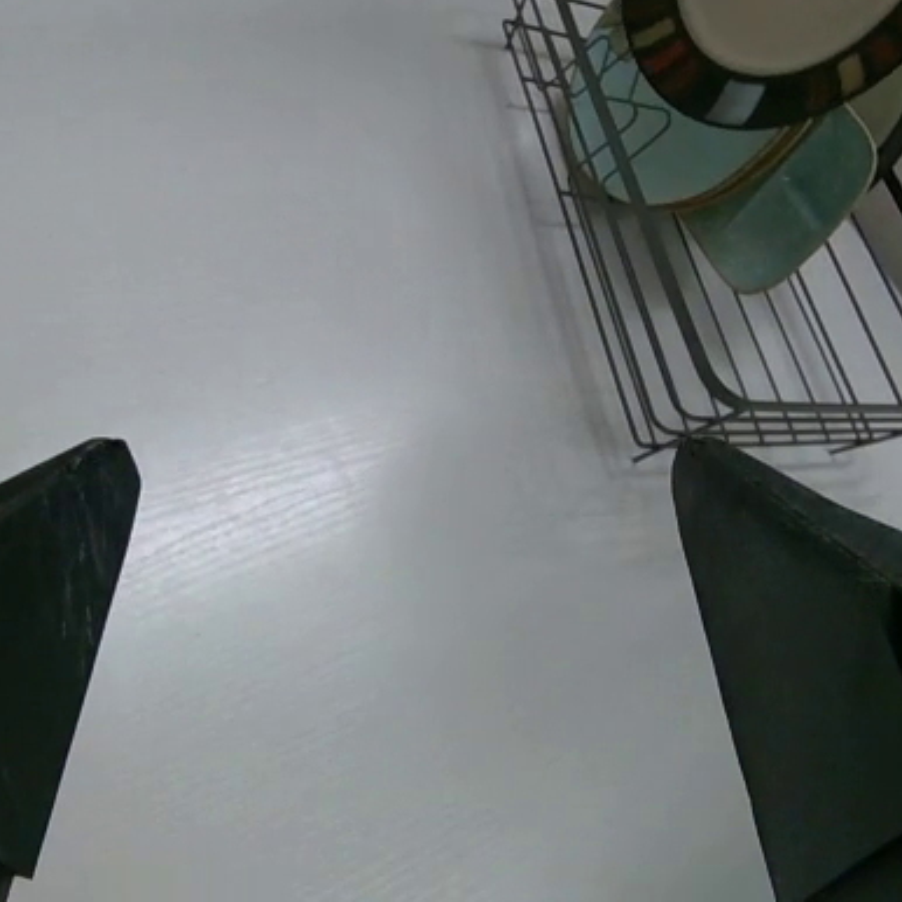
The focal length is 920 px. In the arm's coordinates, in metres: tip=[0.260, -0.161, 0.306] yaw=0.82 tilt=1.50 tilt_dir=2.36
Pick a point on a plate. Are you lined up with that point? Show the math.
Plate: pixel (765, 19)
Where the gripper would land if it went straight down: (146, 773)
Offset right in the picture ≈ 0.240 m
Offset up in the picture ≈ 0.360 m
Picture right, in the arm's axes = (cos(yaw), sin(yaw)) = (cos(0.82), sin(0.82)) = (0.682, 0.731)
Picture up, in the arm's axes = (-sin(yaw), cos(yaw)) = (-0.731, 0.682)
Move = offset right × picture right + offset up × picture up = 0.240 × (0.682, 0.731) + 0.360 × (-0.731, 0.682) = (-0.099, 0.421) m
Target = tip + move = (0.260, -0.161) + (-0.099, 0.421) = (0.161, 0.260) m
Length of the move = √((-0.099)² + 0.421²) = 0.432 m
Lined up (within 0.02 m)? 0.432 ≥ 0.02, so no
